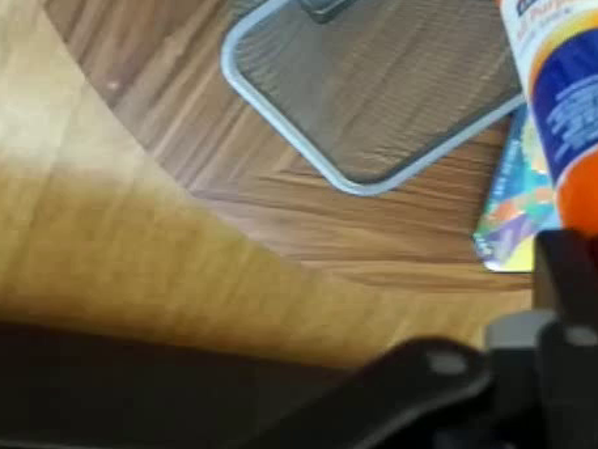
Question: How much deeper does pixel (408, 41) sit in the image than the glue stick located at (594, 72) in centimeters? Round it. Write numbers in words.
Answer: twenty-eight centimetres

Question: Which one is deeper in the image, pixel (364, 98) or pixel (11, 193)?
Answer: pixel (11, 193)

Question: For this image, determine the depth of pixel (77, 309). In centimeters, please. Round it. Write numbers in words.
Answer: one hundred eighty-eight centimetres

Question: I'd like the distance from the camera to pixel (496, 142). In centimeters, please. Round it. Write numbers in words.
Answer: fifty-three centimetres

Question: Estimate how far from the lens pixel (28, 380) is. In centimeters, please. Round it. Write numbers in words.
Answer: one hundred sixty-eight centimetres

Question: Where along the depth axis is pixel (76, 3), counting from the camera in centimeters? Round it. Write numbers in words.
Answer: forty-two centimetres

